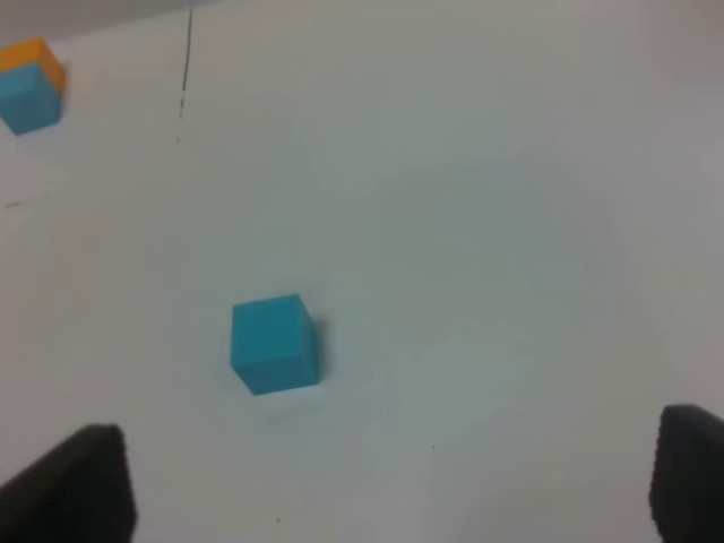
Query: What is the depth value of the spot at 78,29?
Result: 71.7 cm
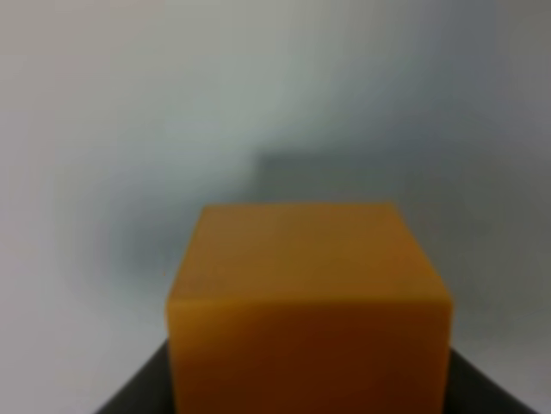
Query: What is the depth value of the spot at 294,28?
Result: 16.6 cm
